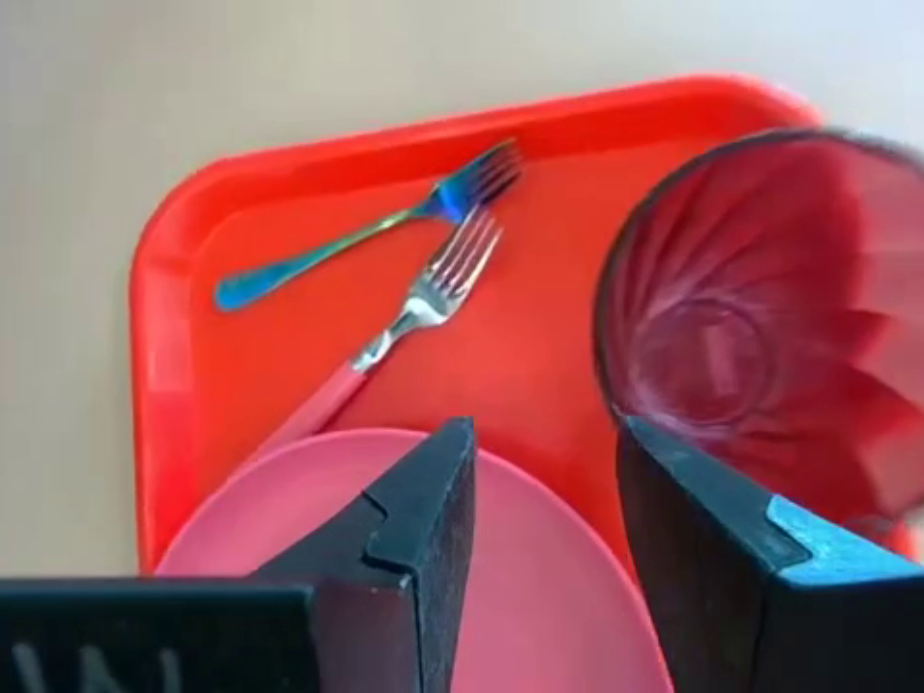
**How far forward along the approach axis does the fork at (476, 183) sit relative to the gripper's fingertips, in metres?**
approximately 0.22 m

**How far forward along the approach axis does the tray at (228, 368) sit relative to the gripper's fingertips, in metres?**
approximately 0.22 m

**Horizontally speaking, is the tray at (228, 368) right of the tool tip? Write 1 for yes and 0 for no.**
0

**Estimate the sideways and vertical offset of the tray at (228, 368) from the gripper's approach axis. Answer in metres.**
left 0.16 m, then down 0.07 m

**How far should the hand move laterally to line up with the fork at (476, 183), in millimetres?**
left 22 mm

